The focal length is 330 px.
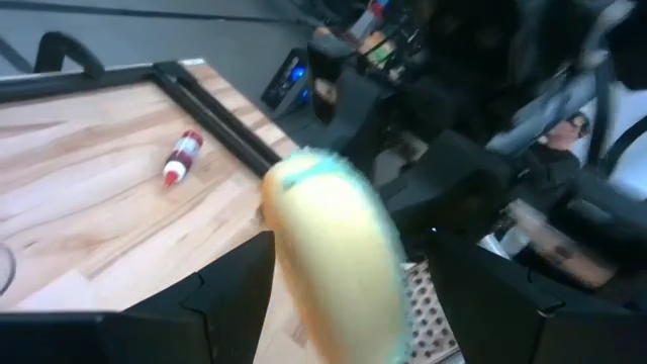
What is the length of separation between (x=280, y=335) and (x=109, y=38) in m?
2.366

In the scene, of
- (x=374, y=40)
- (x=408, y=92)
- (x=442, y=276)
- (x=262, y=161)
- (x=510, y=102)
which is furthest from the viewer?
(x=374, y=40)

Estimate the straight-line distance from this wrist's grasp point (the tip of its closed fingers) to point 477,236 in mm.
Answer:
61

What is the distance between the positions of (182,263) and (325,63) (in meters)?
0.336

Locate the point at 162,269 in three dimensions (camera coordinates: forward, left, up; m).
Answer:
(0.394, 0.198, -0.102)

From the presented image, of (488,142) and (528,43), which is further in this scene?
(488,142)

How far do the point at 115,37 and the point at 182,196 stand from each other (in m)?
2.202

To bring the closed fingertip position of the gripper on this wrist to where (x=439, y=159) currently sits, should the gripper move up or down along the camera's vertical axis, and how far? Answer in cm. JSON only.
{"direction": "up", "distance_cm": 2.9}

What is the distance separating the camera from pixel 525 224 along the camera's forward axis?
136mm

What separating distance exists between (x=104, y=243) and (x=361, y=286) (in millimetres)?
385

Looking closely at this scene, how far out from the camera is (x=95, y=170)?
1.396 feet

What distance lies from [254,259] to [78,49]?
23.16 inches

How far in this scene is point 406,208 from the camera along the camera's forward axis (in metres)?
0.128

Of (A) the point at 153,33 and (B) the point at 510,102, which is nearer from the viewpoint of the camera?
(B) the point at 510,102

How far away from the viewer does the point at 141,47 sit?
2.203 meters

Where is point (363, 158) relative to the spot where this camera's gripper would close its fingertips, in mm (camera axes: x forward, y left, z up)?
(57, -9, 33)

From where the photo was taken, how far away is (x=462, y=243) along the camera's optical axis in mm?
93

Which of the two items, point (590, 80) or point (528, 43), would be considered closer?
point (528, 43)

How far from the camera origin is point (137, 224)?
412mm

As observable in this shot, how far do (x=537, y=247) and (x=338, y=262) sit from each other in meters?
0.095

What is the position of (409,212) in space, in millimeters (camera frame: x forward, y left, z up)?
(130, -34, -11)

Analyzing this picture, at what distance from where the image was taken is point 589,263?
4.82 inches

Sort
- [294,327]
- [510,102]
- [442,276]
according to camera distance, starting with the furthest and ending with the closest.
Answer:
[294,327] → [510,102] → [442,276]

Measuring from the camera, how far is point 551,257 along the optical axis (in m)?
0.134

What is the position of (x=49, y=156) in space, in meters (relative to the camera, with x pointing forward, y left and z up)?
(0.398, 0.340, 0.036)

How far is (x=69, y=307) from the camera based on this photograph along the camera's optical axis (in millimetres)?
313

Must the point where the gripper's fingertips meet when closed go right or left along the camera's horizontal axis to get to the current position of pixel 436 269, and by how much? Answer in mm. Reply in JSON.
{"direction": "right", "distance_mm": 24}
